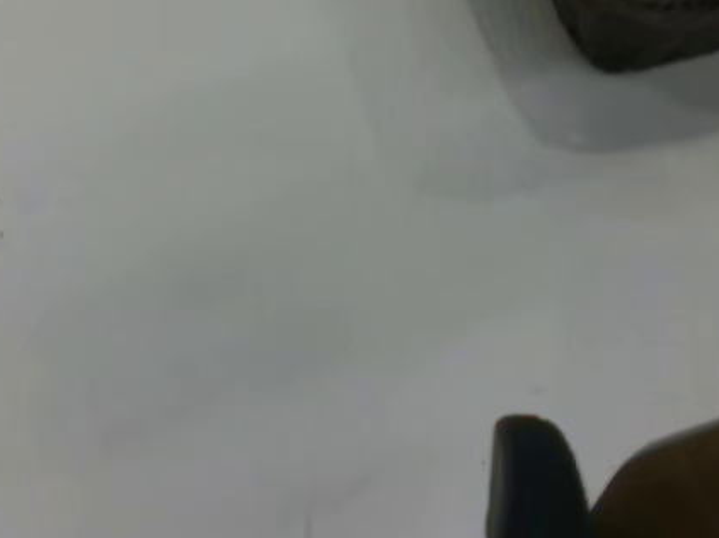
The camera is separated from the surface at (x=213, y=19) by fifty-two centimetres.
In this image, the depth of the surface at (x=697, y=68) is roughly fifty centimetres.
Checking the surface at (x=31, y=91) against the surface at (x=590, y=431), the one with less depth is the surface at (x=590, y=431).
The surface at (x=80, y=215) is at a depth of forty-eight centimetres.
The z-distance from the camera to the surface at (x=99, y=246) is forty-seven centimetres.
